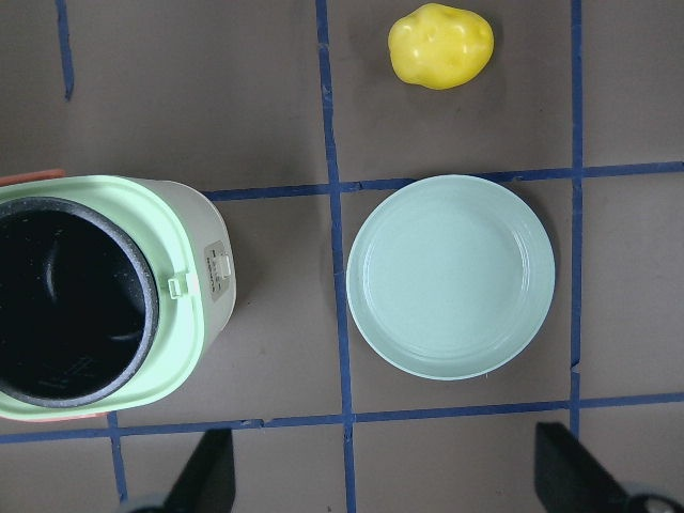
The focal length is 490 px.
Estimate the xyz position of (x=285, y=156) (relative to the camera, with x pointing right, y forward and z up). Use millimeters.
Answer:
(-61, 483, 95)

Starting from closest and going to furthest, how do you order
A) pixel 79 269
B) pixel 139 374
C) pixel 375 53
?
pixel 139 374
pixel 79 269
pixel 375 53

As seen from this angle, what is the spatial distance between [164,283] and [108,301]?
15.4 centimetres

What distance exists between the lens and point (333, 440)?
526 mm

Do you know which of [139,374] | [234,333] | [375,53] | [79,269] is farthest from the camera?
[234,333]

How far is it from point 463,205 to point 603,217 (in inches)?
5.69

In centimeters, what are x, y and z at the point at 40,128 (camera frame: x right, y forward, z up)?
(-30.0, 47.8, 12.1)

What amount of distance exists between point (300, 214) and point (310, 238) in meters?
0.026

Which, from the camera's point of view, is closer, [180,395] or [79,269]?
[79,269]

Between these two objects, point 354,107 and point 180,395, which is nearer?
point 354,107

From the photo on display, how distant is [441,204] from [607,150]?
0.172 metres

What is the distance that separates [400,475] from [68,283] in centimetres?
38.2

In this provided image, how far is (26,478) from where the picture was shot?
53.0 centimetres

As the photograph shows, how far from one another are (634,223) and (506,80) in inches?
7.60

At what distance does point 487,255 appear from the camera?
0.490 metres

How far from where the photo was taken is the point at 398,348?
49.6cm

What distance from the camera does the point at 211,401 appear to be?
0.519m

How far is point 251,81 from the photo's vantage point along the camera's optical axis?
47.3 centimetres

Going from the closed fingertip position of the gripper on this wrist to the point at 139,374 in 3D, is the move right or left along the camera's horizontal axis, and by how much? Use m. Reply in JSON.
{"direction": "left", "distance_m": 0.157}

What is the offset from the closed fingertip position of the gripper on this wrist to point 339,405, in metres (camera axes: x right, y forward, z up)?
(-0.020, 0.361, -0.101)

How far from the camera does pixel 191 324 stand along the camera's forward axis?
33.8 cm

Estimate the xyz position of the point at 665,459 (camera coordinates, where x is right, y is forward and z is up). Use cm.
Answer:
(34.3, 53.1, -22.3)

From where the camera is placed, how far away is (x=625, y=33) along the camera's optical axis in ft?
1.534

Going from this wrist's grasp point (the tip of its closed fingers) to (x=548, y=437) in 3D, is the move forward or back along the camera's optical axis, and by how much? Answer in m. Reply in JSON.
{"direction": "back", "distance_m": 0.021}

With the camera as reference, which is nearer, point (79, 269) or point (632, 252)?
point (79, 269)

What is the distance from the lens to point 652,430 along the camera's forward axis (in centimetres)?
52.6

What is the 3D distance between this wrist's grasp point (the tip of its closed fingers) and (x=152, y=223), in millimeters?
231
